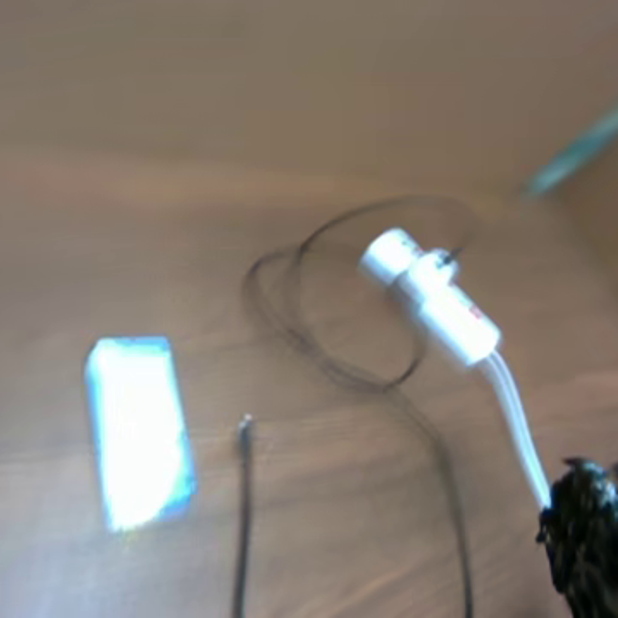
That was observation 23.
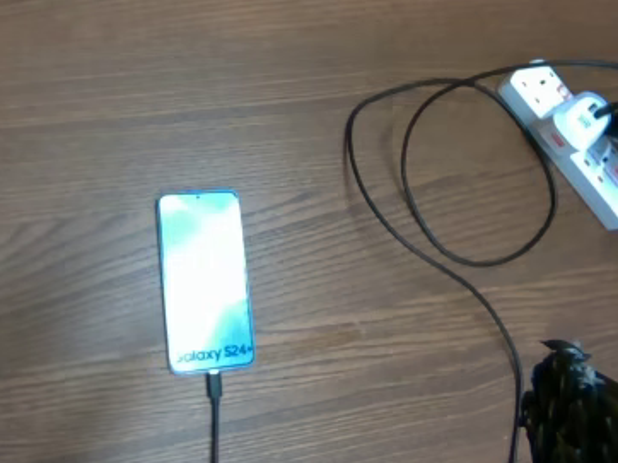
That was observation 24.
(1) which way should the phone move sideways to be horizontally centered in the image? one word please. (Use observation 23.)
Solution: right
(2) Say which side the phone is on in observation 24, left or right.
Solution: left
